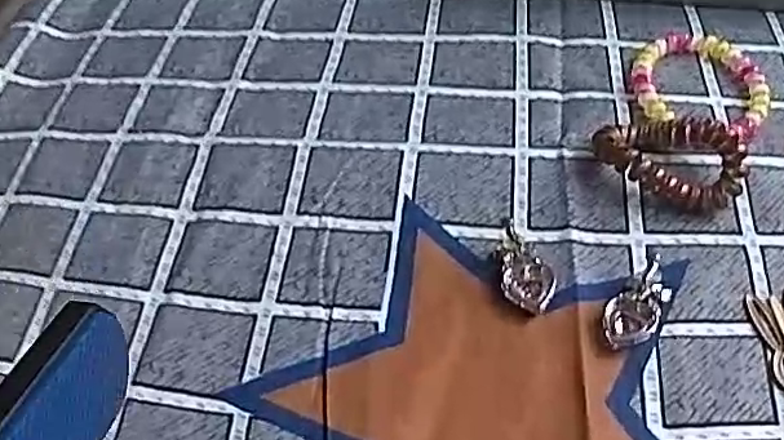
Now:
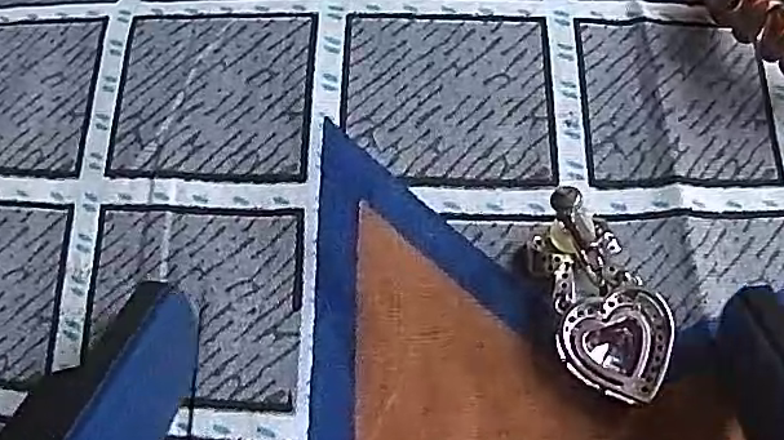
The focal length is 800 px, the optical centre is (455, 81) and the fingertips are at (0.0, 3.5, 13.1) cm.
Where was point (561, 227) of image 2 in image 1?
[510, 244]
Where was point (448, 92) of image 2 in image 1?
[464, 186]
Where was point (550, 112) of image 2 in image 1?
[511, 197]
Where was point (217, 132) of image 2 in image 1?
[352, 198]
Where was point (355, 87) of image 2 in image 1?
[420, 182]
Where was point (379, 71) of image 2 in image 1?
[432, 176]
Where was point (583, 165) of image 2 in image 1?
[525, 220]
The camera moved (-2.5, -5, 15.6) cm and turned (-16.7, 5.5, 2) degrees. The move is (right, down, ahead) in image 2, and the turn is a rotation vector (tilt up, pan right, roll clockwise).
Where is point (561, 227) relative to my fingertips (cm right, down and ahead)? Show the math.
Same point in image 1: (510, 244)
Lens distortion: small
Without the rotation = (510, 244) rotated by (16.7, -5.5, -2) degrees = (434, 8)
Parallax in y = 8 - 227 = -219 px
Pixels from centre = 8 - 81 = -73 px
Depth = (focal length * move down - pixels from centre * move ahead) / parallax = (800 * (-5) - (-73) * 15.6) / (-219) = (-4000 - (-1138.8)) / (-219) = -2861.2 / (-219) = 13.1 cm
Right of the camera = (x - centre x) * depth / focal length = (561 - 455) * 13.1 / 800 = 1.7 cm
Down from the camera = (y - centre y) * depth / focal length = (227 - 81) * 13.1 / 800 = 2.4 cm
From the fingertips = (right, down, depth) - fingertips = (1.7, 2.4, 13.1) - (0.0, 3.5, 13.1) = (1.7, -1.1, 0.0) cm
Between the fingers? maybe
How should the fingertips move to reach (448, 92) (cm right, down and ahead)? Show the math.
Same point in image 1: (464, 186)
Lens distortion: small
Without the rotation = (464, 186) rotated by (16.7, -5.5, -2) degrees = (386, -48)
Parallax in y = -48 - 92 = -140 px
Pixels from centre = -48 - 81 = -129 px
Depth = (focal length * move down - pixels from centre * move ahead) / parallax = (800 * (-5) - (-129) * 15.6) / (-140) = (-4000 - (-2012.4)) / (-140) = -1987.6 / (-140) = 14.2 cm
Right of the camera = (x - centre x) * depth / focal length = (448 - 455) * 14.2 / 800 = -0.1 cm
Down from the camera = (y - centre y) * depth / focal length = (92 - 81) * 14.2 / 800 = 0.2 cm
From the fingertips = (right, down, depth) - fingertips = (-0.1, 0.2, 14.2) - (0.0, 3.5, 13.1) = (-0.1, -3.3, 1.1) cm
Between the fingers? no
